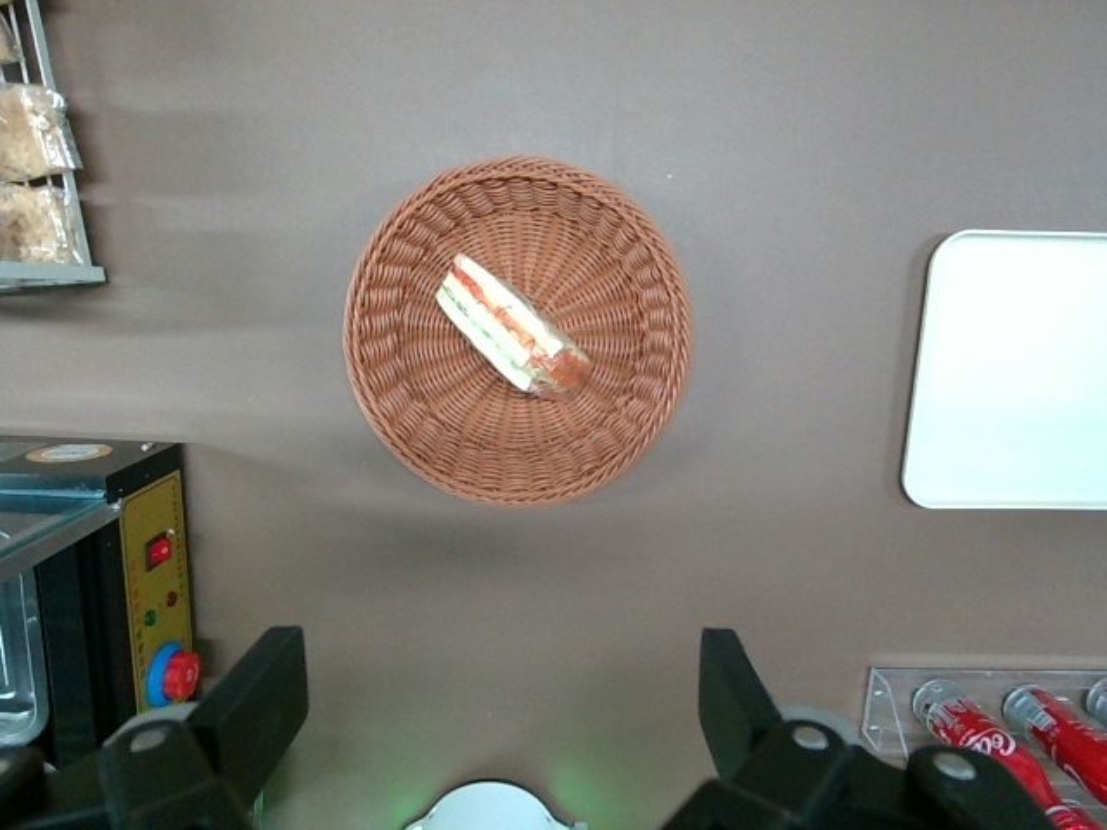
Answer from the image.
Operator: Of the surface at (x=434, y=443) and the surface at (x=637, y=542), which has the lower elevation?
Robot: surface at (x=637, y=542)
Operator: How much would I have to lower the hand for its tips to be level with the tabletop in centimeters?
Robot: 47.6
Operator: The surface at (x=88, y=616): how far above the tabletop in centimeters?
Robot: 14.3
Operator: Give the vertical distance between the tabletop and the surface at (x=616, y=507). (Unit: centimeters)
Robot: 0.0
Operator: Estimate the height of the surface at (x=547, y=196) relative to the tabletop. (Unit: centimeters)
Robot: 3.3
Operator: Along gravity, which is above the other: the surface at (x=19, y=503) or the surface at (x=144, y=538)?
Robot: surface at (x=19, y=503)
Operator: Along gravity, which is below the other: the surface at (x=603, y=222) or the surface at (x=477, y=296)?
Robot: surface at (x=603, y=222)
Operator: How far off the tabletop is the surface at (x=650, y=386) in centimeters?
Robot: 4.1
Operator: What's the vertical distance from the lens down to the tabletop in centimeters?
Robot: 62.6
